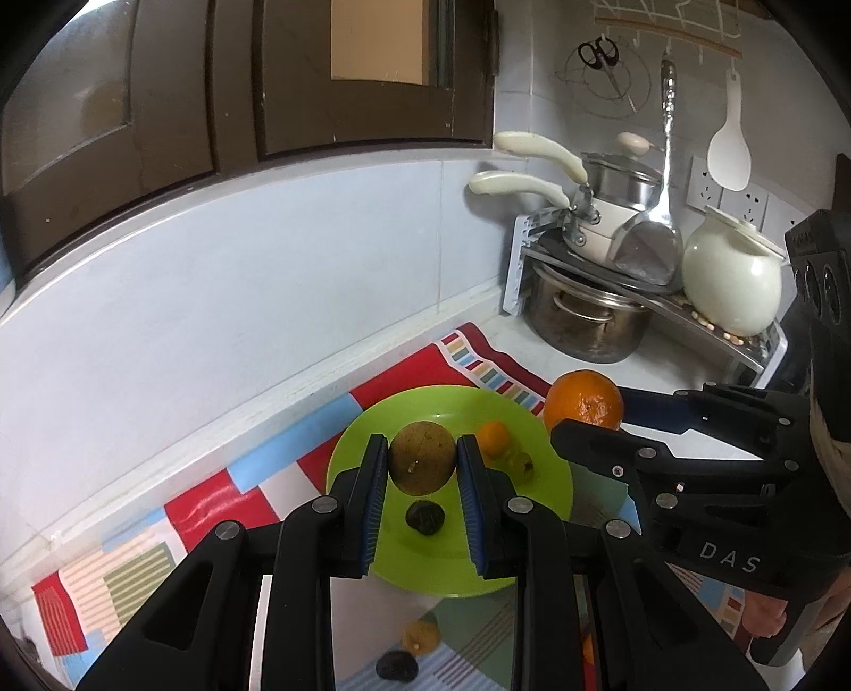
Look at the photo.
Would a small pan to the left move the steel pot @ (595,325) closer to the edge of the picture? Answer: yes
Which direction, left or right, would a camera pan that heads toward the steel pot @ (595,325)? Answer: right
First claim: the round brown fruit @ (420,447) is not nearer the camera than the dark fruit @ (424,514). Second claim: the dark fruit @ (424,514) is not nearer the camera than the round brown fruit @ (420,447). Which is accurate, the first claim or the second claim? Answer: the second claim
